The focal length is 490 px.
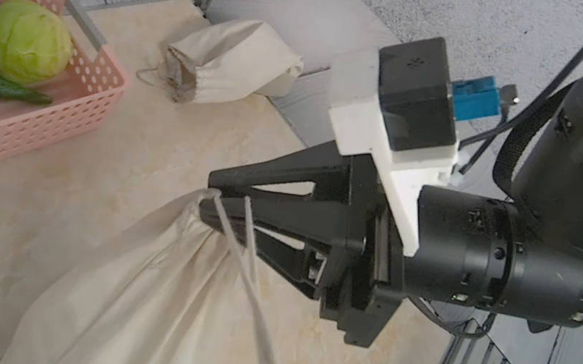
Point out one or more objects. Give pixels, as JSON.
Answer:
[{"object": "white drawstring", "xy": [251, 301]}]

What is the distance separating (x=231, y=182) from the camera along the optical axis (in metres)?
0.262

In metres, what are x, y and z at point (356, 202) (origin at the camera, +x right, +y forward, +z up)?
(0.030, 0.238, -0.009)

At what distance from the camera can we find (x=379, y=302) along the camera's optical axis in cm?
22.8

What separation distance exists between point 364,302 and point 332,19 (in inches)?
24.33

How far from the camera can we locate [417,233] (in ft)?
0.768

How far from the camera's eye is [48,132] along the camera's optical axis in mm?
515

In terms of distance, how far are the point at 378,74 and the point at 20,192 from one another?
455 mm

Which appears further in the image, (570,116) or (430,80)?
(570,116)

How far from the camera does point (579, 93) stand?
20.3 centimetres

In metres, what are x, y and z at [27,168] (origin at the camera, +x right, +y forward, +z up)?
(-0.291, 0.514, 0.014)

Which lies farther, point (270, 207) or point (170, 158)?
point (170, 158)

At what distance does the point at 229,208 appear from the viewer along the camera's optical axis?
25.7 cm

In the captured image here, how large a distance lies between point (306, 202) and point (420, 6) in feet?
1.885

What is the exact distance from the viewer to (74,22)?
0.588 meters

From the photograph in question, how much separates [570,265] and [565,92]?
0.079 m

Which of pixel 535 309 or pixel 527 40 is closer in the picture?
pixel 535 309

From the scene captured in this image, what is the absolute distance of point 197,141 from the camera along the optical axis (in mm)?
685
